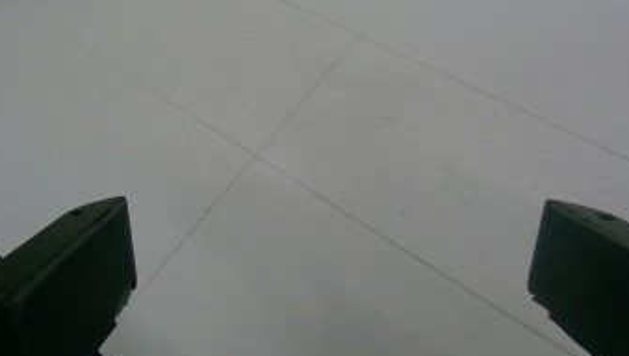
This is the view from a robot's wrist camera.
Query: Which is nearer in depth, the spot at pixel (218, 34) or the spot at pixel (221, 208)?
A. the spot at pixel (221, 208)
B. the spot at pixel (218, 34)
Result: A. the spot at pixel (221, 208)
Query: From the camera's point of view, is the spot at pixel (550, 8) or the spot at pixel (412, 240) farther away?
A. the spot at pixel (412, 240)
B. the spot at pixel (550, 8)
Result: B. the spot at pixel (550, 8)
Query: Work out how far the spot at pixel (101, 38) is from the camera's viewpoint.
A. 16 in
B. 9 in
Result: B. 9 in
Query: Give me the range from the camera to the spot at pixel (175, 212).
A. 7 in
B. 10 in
C. 5 in
Result: A. 7 in
Query: Need depth of the spot at pixel (13, 156) from the camera.
A. 3 in
B. 8 in
C. 2 in
D. 5 in
Result: B. 8 in
